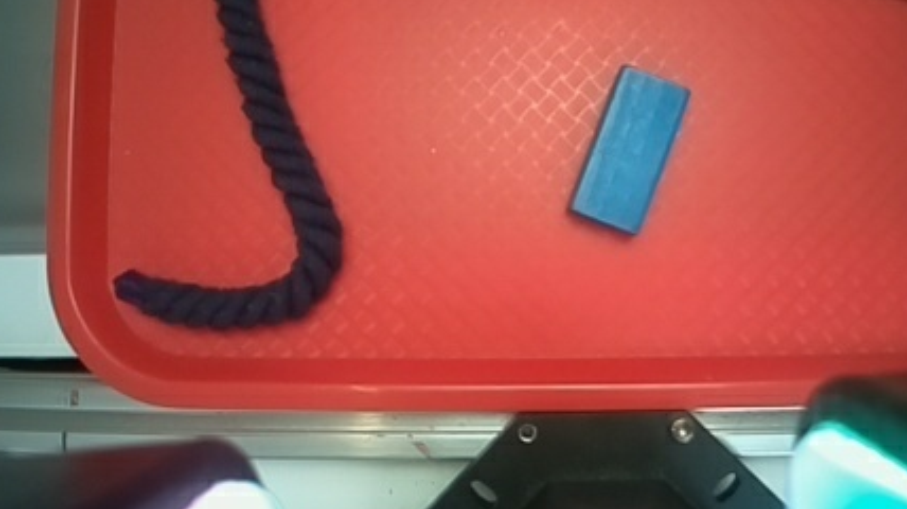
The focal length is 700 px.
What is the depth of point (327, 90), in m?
0.281
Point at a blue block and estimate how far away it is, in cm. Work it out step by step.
Location: (638, 128)
Opposite edges: (603, 224), (657, 79)
Size in the image = sqrt((657 - 603)**2 + (224 - 79)**2) = 155 px
True size ~ 6.0 cm
Distance from the camera = focal length * true size / size in the image = 700 * 6.0 / 155 = 27.1 cm
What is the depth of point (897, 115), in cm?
28.6
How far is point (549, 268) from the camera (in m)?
0.279
